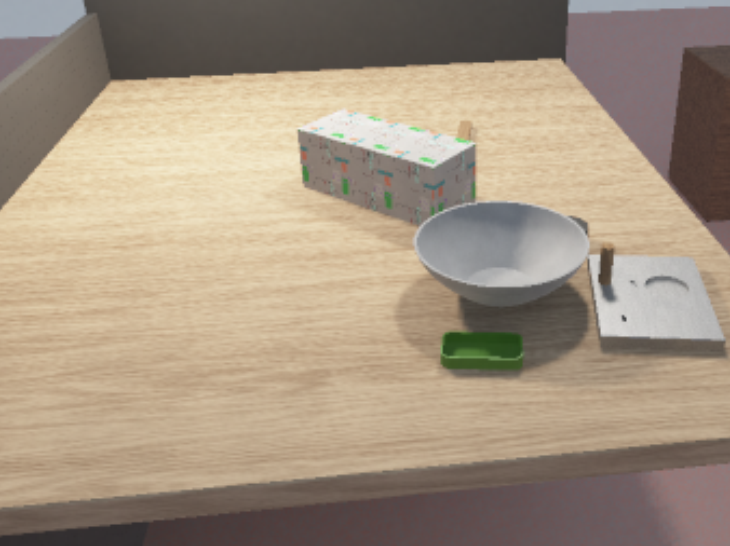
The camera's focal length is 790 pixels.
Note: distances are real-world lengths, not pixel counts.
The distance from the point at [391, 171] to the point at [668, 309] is 38.7 centimetres.
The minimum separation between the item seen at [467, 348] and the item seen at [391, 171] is 23.3 centimetres.
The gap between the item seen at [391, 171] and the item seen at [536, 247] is 5.8 centimetres.
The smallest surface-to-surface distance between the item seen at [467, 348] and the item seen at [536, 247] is 3.2 centimetres.
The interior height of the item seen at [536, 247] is 5.9 centimetres.
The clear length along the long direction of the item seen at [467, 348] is 7.6 centimetres.
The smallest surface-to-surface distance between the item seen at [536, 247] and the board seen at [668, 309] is 1.3 centimetres.
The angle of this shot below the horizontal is 32°.
